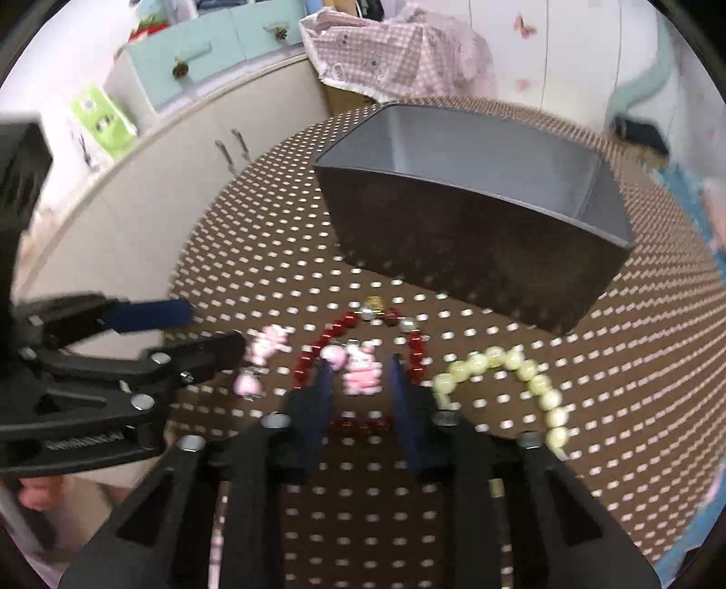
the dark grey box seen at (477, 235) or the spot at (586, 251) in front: The spot at (586, 251)
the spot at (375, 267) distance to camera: 16.0 centimetres
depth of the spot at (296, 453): 7.0 centimetres
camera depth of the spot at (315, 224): 19.9 centimetres
